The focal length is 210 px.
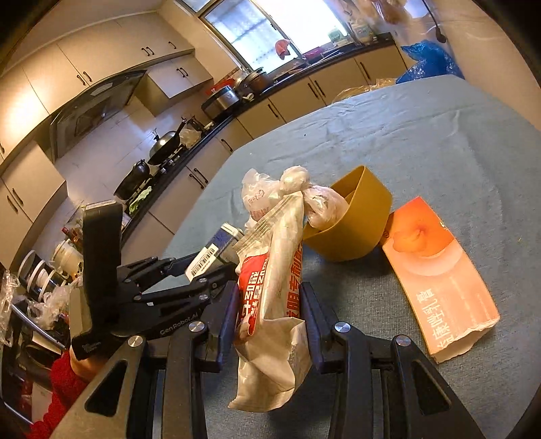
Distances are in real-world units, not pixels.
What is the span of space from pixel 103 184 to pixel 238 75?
161.4 cm

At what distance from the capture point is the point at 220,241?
0.707 feet

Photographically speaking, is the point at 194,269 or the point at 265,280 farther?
the point at 194,269

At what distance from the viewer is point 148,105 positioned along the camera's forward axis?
1395 millimetres

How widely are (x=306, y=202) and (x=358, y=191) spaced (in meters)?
0.044

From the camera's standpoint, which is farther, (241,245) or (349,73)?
(349,73)

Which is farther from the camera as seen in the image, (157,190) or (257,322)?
(157,190)

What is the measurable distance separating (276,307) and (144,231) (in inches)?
40.36

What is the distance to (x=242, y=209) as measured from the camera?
12.43 inches

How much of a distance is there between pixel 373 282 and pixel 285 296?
0.072 metres

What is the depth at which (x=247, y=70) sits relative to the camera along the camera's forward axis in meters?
1.642

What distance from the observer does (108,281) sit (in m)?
0.102

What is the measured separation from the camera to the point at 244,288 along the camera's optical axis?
0.365ft

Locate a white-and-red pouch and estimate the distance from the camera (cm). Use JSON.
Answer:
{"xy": [273, 290], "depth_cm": 9.3}

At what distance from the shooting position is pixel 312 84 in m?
1.173

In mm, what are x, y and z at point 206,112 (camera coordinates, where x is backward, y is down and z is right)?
(-1589, -1095, -546)

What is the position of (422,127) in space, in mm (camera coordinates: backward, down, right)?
(-190, -141, 207)

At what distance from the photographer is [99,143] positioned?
1.097 m
